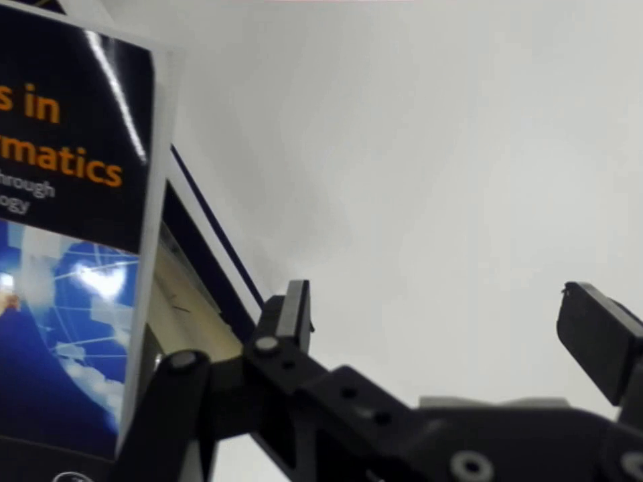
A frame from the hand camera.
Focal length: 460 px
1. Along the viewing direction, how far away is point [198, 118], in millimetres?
276
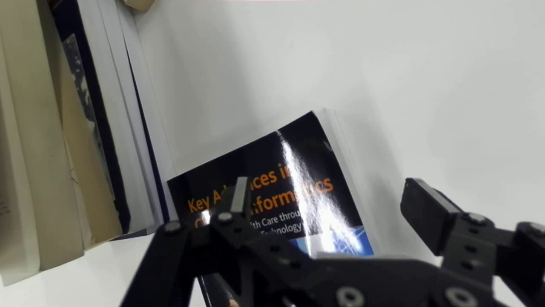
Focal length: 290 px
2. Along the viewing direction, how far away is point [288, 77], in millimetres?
212
